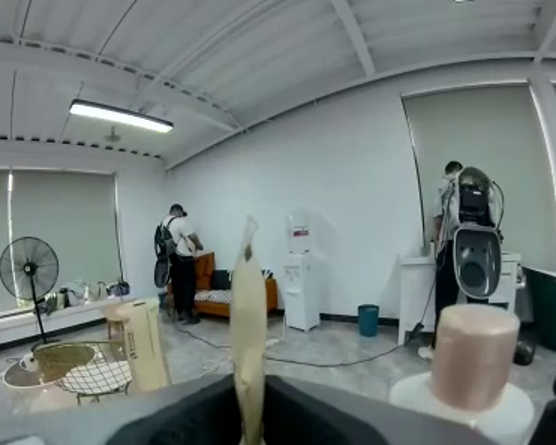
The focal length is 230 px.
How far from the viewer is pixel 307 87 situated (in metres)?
2.72

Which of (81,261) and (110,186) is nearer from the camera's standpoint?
(81,261)

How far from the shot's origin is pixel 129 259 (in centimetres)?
351.4

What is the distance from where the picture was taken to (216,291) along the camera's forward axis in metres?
3.10

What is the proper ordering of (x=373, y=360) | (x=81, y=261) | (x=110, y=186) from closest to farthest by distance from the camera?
(x=373, y=360), (x=81, y=261), (x=110, y=186)

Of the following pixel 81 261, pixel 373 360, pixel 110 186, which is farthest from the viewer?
pixel 110 186

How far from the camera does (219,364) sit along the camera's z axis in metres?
1.67

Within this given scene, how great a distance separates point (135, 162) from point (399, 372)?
4.93 m

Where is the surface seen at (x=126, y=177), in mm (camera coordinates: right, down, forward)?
(-2736, -920, 3674)

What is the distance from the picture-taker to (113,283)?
3275mm

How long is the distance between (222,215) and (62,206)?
2692 millimetres

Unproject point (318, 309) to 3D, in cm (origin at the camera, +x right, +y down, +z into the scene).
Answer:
(49.3, 101.1, 252.8)

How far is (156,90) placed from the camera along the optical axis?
2205 mm

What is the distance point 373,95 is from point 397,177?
102.8cm

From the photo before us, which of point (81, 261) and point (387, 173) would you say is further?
point (81, 261)

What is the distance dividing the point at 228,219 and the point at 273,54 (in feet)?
7.57

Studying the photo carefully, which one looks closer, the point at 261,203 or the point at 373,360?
the point at 373,360

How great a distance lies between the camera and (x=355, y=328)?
2271mm

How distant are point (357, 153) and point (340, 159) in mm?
203

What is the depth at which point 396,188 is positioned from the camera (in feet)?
7.79

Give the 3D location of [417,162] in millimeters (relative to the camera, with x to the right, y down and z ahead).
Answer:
(1516, -691, 2326)

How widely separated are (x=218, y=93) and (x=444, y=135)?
264.7 cm

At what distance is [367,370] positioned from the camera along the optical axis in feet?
4.76
